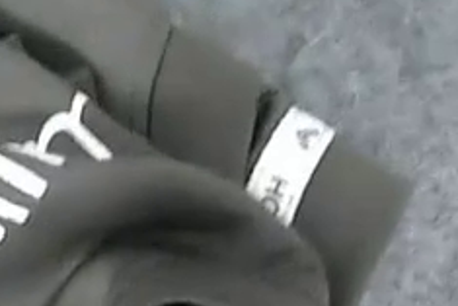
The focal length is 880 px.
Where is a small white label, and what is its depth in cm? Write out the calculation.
Pixel: (291, 158)
Edge pixels: (261, 151), (312, 176)
Size in pixels = sqrt((312 - 261)^2 + (176 - 151)^2) = 57 px
Physical size: about 1.2 cm
Depth = focal length * physical size / size in pixels = 880 * 1.2 / 57 = 18.5 cm
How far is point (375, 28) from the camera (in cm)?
17.8
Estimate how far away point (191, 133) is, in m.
0.174
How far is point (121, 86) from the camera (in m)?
0.172
